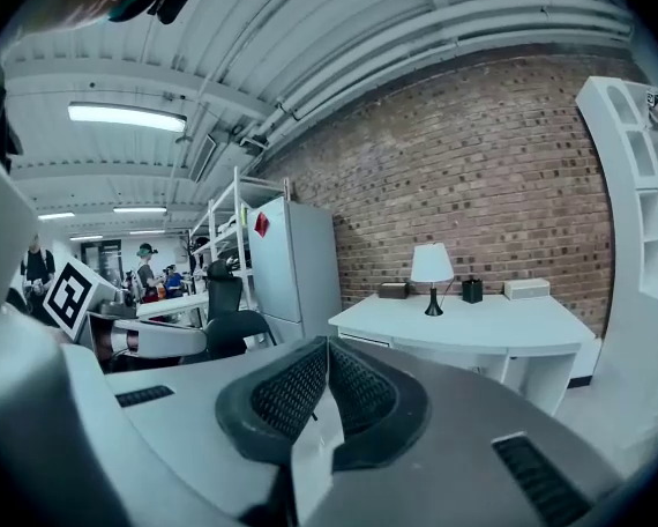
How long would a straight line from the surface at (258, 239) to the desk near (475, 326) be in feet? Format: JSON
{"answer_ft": 4.8}
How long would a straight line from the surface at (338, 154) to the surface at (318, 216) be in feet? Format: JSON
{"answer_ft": 2.2}
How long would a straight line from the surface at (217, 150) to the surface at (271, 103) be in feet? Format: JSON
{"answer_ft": 3.1}
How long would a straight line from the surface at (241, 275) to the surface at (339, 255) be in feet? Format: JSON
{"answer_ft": 2.9}
